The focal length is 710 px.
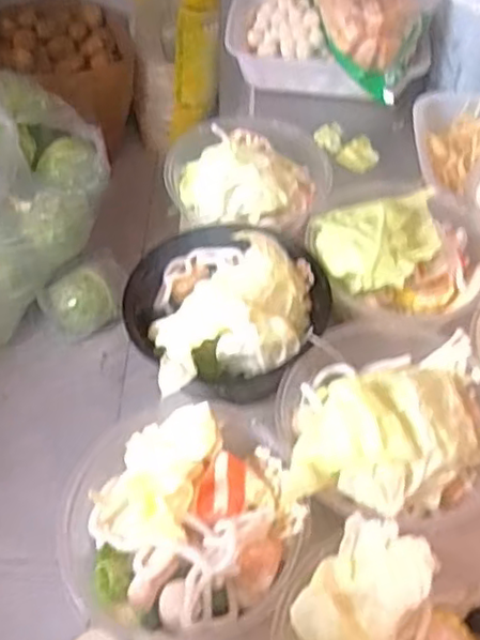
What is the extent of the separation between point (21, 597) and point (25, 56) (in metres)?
1.65

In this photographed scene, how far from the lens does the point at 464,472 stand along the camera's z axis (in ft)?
1.72

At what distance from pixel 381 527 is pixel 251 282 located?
0.675ft

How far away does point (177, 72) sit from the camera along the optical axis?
202.6 cm

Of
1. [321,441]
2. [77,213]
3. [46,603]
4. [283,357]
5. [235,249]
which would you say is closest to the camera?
[321,441]

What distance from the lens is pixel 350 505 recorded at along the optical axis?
487 millimetres

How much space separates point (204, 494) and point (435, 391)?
176 millimetres

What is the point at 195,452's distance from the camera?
0.50 metres

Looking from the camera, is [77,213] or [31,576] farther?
[77,213]

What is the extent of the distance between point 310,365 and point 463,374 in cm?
11.8

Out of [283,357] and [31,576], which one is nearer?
[283,357]

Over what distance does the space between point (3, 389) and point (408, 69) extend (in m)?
1.19

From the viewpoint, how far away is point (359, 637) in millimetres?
411

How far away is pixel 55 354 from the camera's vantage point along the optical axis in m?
1.74

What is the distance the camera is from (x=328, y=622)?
0.41m

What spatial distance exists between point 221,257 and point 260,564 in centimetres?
26.7

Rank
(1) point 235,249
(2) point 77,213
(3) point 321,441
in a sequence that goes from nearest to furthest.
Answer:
(3) point 321,441, (1) point 235,249, (2) point 77,213

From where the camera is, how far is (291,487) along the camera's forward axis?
0.49 m

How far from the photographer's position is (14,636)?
1.36 meters

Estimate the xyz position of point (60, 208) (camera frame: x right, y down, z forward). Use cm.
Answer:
(-42.4, -26.7, 165.9)

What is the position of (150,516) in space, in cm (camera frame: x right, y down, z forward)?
(-5.9, 12.7, 48.3)

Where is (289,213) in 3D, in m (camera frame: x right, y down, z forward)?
(0.048, -0.103, 0.674)

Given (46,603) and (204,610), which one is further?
(46,603)
